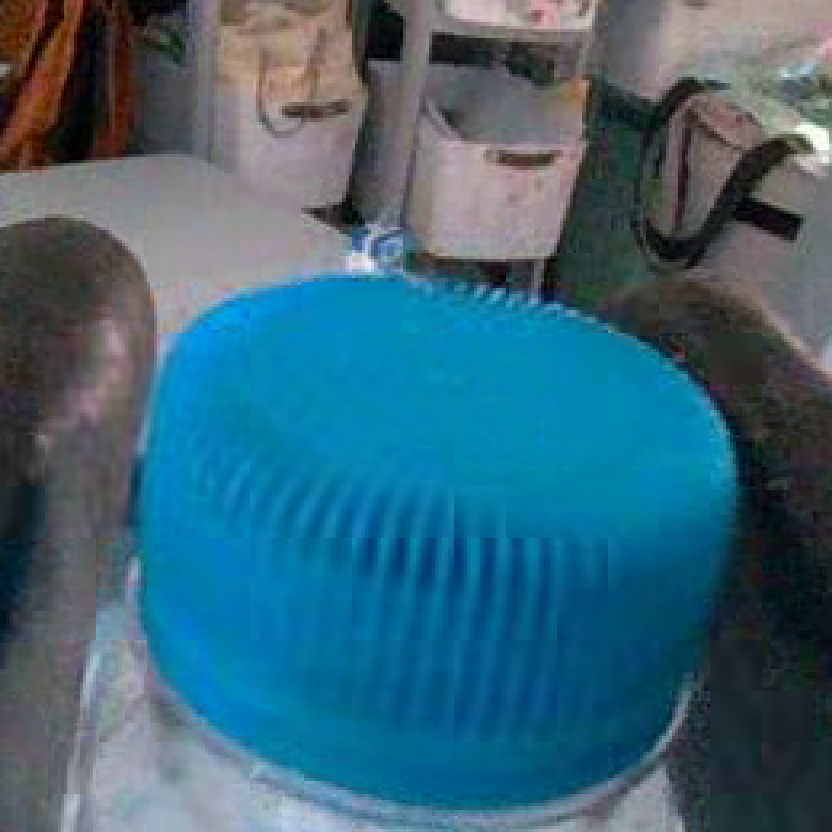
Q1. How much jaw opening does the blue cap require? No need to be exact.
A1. 3 cm

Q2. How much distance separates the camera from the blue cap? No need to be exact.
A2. 6 cm

